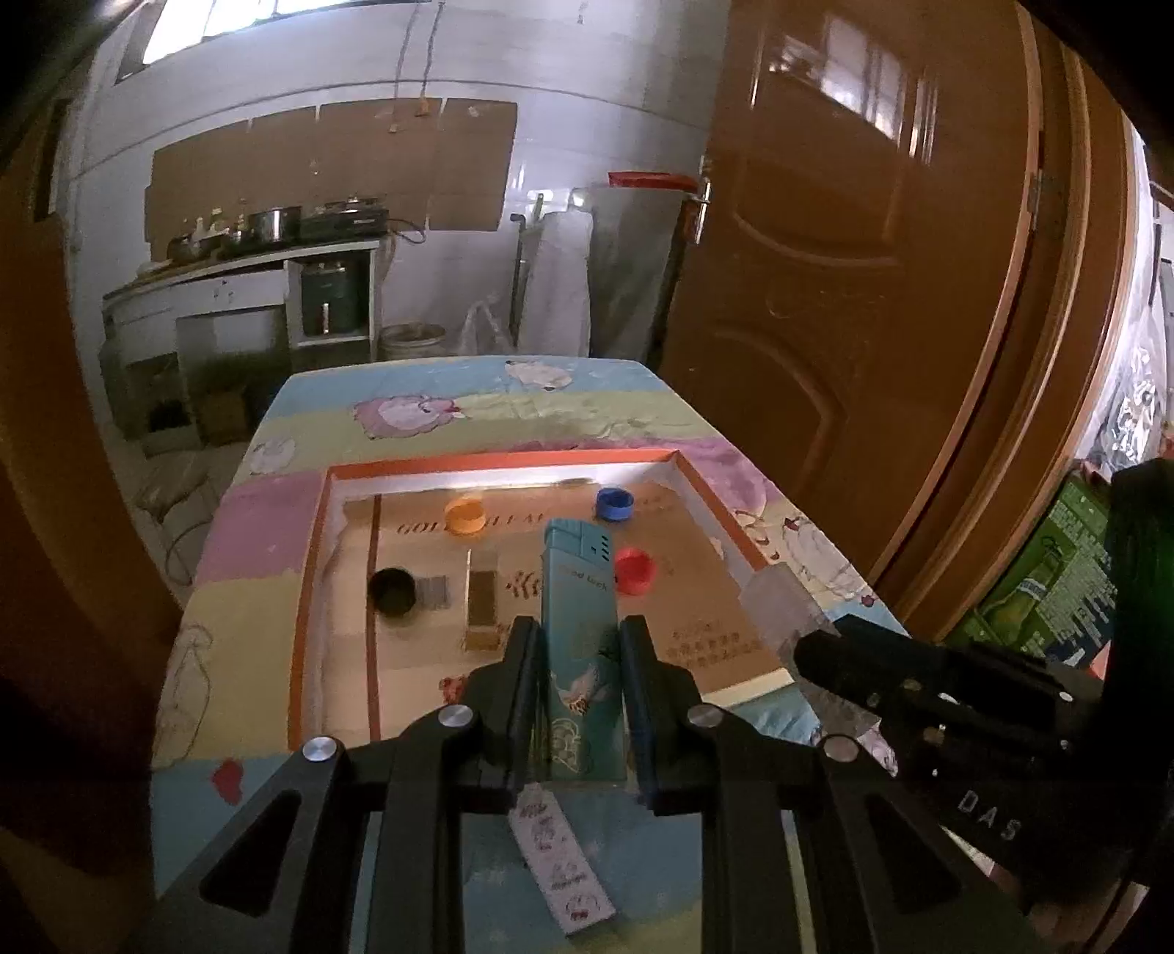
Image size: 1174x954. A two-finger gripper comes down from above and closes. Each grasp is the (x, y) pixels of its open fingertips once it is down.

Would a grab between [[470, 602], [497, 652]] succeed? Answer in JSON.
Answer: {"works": false, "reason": "finger_hits_object"}

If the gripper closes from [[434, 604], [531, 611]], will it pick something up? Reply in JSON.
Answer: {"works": true}

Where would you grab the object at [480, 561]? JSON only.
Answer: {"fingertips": [[450, 604], [513, 604]]}

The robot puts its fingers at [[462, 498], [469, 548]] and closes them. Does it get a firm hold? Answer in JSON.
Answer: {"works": true}

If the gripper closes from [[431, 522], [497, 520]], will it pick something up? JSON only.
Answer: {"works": true}

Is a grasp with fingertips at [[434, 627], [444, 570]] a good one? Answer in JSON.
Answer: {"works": false, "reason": "slips"}

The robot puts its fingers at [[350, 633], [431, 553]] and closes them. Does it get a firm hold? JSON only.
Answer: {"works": true}

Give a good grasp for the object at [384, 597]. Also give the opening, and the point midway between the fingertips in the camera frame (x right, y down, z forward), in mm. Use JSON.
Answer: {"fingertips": [[351, 601], [450, 596]], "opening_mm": 63, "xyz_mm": [-112, 53, 258]}

